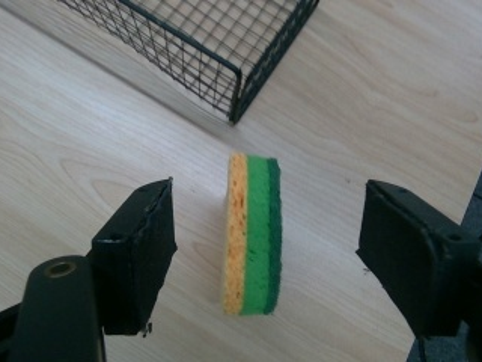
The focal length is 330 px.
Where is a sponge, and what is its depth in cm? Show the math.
Location: (253, 243)
Opposite edges: (252, 156), (252, 312)
Apparent size = 312 - 156 = 156 px
Real size: about 7.7 cm
Distance from the camera = focal length * real size / apparent size = 330 * 7.7 / 156 = 16.3 cm
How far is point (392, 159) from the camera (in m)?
0.272
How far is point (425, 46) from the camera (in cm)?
30.1
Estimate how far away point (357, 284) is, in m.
0.246
